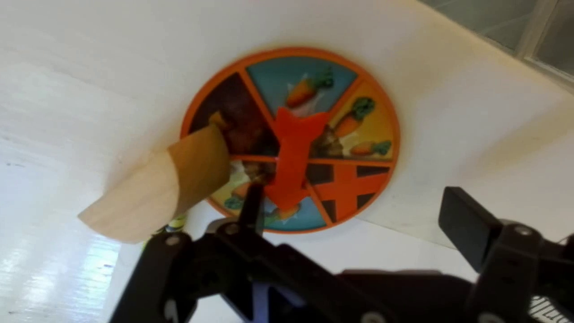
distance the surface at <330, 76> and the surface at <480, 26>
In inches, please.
The distance is about 25.3 inches.

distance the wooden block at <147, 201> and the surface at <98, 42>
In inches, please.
The distance is about 2.4 inches.

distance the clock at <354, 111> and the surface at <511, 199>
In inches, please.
The distance is about 4.3 inches.

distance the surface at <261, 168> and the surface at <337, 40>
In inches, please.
The distance is about 2.5 inches.

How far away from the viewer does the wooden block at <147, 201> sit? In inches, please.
The depth is 5.1 inches.

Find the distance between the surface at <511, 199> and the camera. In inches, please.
Approximately 7.0 inches.

